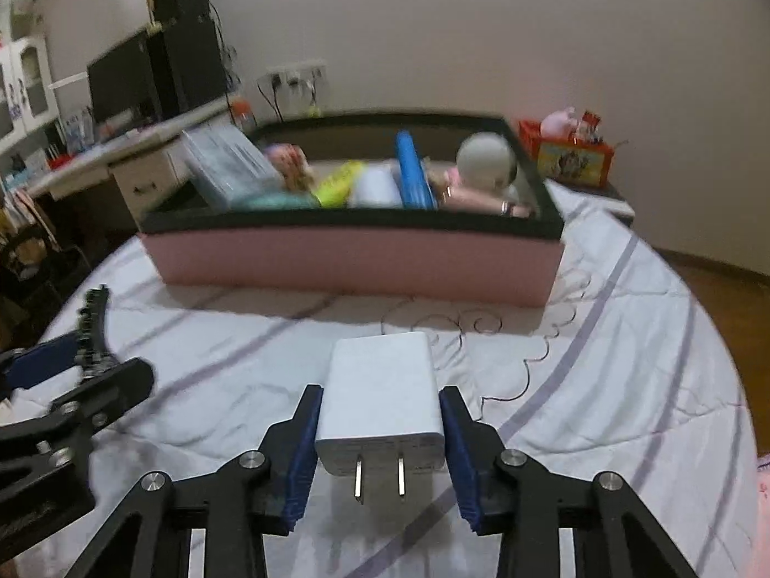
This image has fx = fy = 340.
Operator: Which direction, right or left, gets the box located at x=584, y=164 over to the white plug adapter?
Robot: left
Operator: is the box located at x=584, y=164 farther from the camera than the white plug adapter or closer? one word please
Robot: farther
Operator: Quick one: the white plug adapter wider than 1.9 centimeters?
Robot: yep
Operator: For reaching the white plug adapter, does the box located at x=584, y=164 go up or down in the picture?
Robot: down
